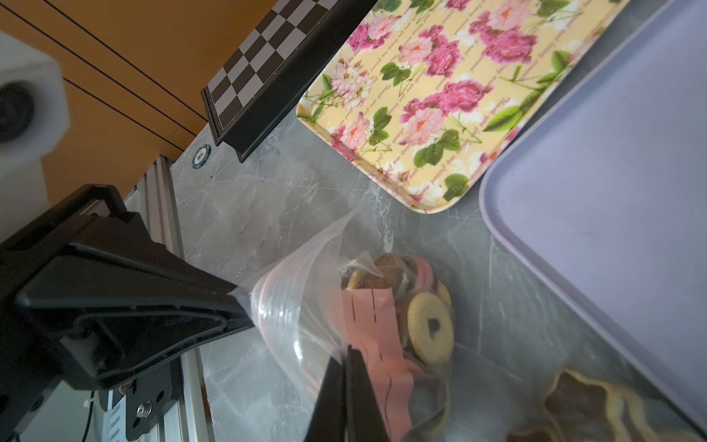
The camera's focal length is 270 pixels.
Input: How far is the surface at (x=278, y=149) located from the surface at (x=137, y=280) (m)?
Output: ~0.23 m
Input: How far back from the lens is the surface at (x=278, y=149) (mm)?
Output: I'd say 319 mm.
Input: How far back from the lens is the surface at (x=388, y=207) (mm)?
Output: About 216 mm from the camera.
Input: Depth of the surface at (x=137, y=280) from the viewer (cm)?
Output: The depth is 11 cm.
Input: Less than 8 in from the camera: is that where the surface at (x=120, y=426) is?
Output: No.
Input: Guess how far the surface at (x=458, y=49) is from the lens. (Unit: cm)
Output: Looks like 23 cm.
